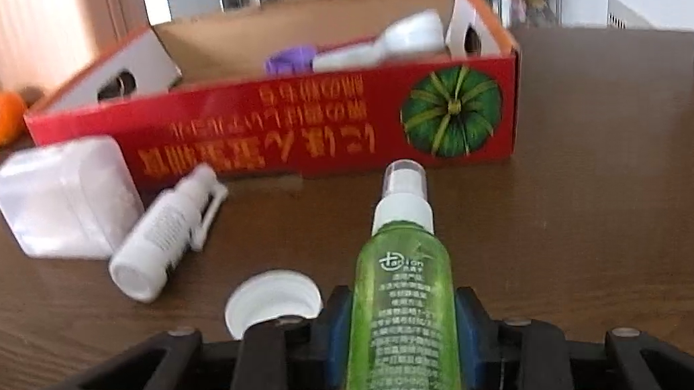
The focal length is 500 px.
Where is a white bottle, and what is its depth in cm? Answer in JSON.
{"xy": [176, 222], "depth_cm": 23.8}
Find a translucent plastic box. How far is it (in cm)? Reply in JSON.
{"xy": [68, 200], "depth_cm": 22.3}
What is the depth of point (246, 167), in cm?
29.7
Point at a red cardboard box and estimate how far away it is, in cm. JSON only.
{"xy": [437, 110], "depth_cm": 27.9}
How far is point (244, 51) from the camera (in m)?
0.475
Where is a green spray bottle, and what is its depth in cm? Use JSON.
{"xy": [403, 372], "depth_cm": 10.6}
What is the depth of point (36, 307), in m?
0.216
